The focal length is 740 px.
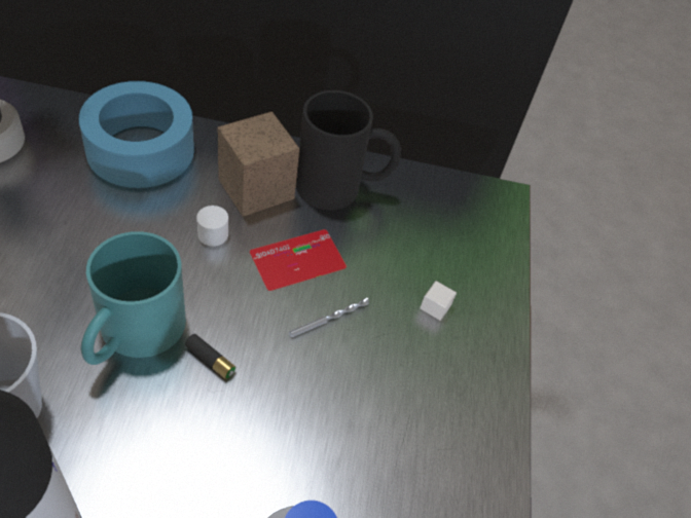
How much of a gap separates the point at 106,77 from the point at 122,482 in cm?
68.7

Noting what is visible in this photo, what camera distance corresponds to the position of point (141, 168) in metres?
0.760

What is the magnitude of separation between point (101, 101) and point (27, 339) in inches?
12.28

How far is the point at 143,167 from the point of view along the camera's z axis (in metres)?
0.759

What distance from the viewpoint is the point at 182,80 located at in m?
1.067

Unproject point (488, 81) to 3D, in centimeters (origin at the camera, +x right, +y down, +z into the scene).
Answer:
(19.2, -23.8, 98.5)

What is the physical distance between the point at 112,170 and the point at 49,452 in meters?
0.391

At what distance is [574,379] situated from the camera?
172.9 centimetres

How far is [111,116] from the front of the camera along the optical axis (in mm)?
805

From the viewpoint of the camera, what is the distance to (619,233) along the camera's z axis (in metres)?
2.043

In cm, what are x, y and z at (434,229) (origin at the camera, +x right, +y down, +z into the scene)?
(9.6, -3.2, 79.7)

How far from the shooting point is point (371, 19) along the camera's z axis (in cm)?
94.0

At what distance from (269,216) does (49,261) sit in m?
0.220

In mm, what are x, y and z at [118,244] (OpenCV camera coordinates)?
(-196, -13, 640)

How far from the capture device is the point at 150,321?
0.619 meters

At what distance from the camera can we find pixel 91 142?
749 mm
